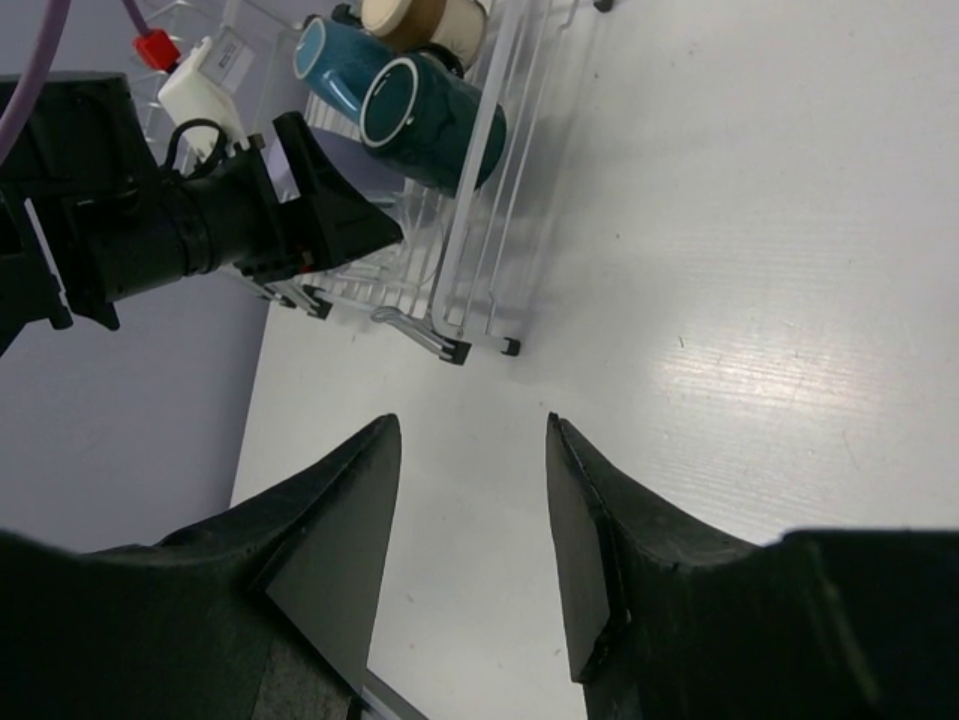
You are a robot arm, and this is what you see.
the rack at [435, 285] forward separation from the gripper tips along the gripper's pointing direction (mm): 231
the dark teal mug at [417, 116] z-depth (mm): 419
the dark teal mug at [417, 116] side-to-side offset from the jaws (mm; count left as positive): 50
